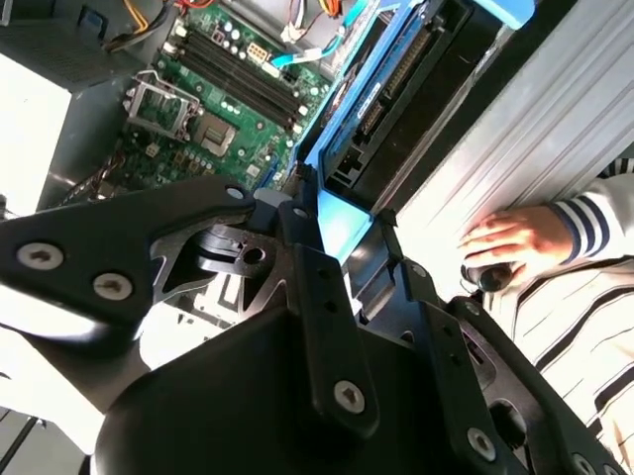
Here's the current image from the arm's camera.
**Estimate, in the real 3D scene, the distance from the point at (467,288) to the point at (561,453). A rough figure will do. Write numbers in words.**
Five hundred thirty-six millimetres

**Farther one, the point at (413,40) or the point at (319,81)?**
The point at (319,81)

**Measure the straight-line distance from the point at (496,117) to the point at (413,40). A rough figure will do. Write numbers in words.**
Three hundred seventy-eight millimetres

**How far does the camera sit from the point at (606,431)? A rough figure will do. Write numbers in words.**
Five hundred thirty-eight millimetres

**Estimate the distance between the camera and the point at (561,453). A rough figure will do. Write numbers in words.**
Eighty millimetres

